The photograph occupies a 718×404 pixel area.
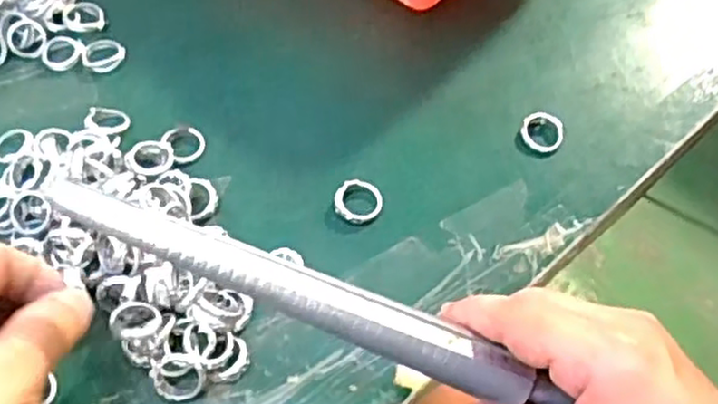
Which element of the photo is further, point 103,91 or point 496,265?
point 103,91

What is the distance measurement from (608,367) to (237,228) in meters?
0.184

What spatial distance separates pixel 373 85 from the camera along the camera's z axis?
1.291 feet

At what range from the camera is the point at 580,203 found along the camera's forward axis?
349 mm

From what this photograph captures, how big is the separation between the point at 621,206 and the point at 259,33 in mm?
223

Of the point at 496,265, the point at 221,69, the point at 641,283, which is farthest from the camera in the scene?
the point at 641,283

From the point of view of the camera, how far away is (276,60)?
1.340 ft

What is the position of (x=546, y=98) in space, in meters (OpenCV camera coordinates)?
(0.100, -0.055, 0.383)

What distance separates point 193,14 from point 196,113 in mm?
81

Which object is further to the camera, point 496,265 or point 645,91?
point 645,91

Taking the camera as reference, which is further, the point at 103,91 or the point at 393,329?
the point at 103,91

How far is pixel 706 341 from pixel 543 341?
949 mm

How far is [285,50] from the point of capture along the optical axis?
16.24 inches

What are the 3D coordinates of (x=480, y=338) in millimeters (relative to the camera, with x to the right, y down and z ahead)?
(46, 51, 270)

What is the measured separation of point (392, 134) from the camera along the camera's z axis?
14.74 inches

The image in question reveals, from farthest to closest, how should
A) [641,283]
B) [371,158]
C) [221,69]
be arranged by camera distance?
[641,283] → [221,69] → [371,158]

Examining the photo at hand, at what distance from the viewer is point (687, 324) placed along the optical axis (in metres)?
1.077

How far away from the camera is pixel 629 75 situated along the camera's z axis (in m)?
0.389

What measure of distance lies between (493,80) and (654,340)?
0.190 meters

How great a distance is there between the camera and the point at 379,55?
1.326 feet

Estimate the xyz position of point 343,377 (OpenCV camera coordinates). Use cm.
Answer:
(-0.7, 7.5, 30.6)

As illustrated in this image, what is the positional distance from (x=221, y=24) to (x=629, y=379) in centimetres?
30.5

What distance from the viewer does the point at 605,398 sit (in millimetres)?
236
